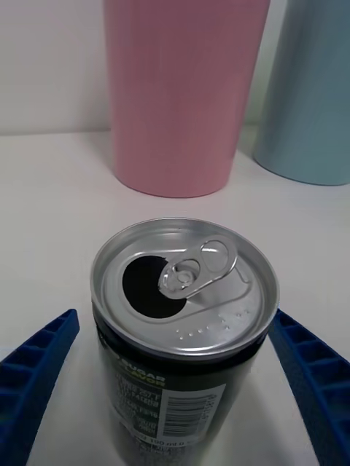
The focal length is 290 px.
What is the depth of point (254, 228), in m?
0.287
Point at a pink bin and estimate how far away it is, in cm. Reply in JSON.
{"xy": [179, 91], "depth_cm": 25.5}
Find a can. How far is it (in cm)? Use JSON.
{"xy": [178, 325], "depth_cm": 7.1}
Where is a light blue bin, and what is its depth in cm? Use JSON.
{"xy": [305, 124], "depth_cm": 34.5}
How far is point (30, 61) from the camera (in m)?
0.394
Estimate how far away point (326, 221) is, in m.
0.309
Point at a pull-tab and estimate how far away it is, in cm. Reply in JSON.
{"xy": [189, 272], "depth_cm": 8.7}
